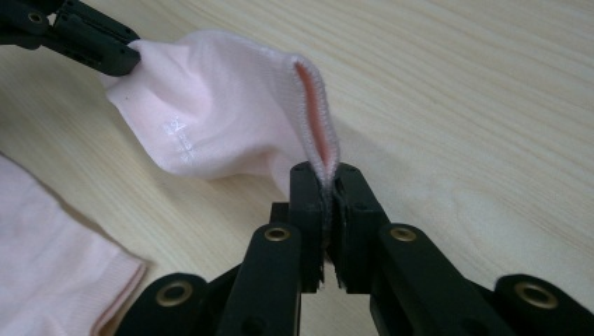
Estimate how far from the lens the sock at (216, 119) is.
The camera is separated from the sock at (216, 119) by 16 cm.
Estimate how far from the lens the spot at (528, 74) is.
The camera is separated from the spot at (528, 74) by 18 cm.
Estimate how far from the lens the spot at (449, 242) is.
The camera is separated from the spot at (449, 242) by 15 cm.
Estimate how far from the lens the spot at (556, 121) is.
The camera is separated from the spot at (556, 121) by 17 cm.
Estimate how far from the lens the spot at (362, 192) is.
The camera is separated from the spot at (362, 192) by 9 cm.
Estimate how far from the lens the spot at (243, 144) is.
The camera is separated from the spot at (243, 144) by 14 cm.
